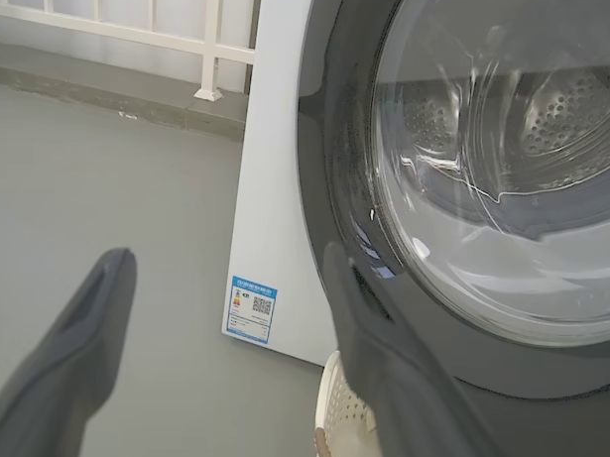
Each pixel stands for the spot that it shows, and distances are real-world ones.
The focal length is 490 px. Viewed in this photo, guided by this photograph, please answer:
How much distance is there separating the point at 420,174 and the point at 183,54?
3.127ft

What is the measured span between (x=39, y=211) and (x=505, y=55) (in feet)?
2.531

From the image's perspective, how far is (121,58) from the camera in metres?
1.311

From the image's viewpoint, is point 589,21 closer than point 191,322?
Yes

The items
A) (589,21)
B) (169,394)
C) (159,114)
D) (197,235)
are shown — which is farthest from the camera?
(159,114)

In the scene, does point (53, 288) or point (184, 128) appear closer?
point (53, 288)

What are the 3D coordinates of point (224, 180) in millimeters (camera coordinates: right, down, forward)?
(-176, -105, 1059)

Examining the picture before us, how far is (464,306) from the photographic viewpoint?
0.576m

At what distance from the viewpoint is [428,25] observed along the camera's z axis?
1.513 ft

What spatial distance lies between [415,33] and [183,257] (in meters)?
0.526

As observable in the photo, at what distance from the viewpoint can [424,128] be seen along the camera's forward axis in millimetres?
521

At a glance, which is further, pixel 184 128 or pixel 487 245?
pixel 184 128

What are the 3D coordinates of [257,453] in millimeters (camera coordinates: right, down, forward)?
(-57, 256, 591)

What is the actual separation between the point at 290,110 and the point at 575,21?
0.272 m

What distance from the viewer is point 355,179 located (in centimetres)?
51.6

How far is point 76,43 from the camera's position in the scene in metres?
1.303

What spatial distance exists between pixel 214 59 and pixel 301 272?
2.586 feet

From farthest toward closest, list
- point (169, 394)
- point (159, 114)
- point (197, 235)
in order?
point (159, 114) → point (197, 235) → point (169, 394)

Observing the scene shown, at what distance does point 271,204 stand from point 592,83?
0.342 meters

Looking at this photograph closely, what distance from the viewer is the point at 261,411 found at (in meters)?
0.633

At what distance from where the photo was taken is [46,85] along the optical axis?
3.989ft

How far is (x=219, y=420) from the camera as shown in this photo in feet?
1.997

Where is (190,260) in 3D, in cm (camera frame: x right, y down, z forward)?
(-19.2, 5.2, 82.0)
